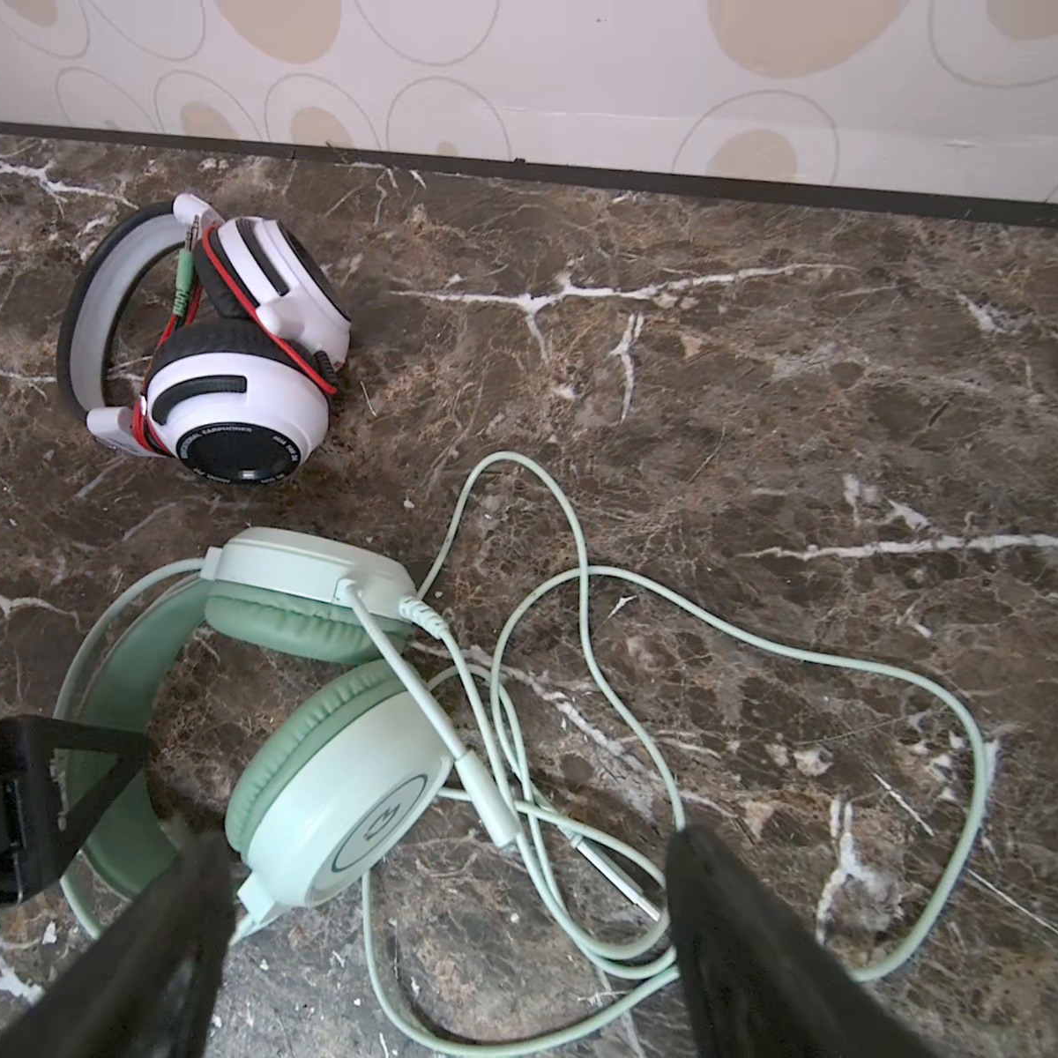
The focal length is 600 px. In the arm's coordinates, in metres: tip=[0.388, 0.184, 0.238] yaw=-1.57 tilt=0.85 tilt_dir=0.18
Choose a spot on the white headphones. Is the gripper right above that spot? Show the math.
White headphones: at (233, 406)
Where the gripper would land: (532, 794)
Offset right in the picture ~ -0.139 m
Offset up in the picture ~ 0.175 m
Picture right, in the arm's axes = (cos(yaw), sin(yaw)) = (cos(-1.57), sin(-1.57)) = (0.001, -1.000)
Picture up, in the arm's axes = (-sin(yaw), cos(yaw)) = (1.000, 0.001)
Move = offset right * picture right + offset up * picture up = -0.139 * (0.001, -1.000) + 0.175 * (1.000, 0.001) = (0.175, 0.139) m
New position = tip + move = (0.388, 0.184) + (0.175, 0.139) = (0.563, 0.323) m
Length of the move = sqrt(0.175**2 + 0.139**2) = 0.223 m
Lined up (within 0.02 m)? 0.223 >= 0.02, so no
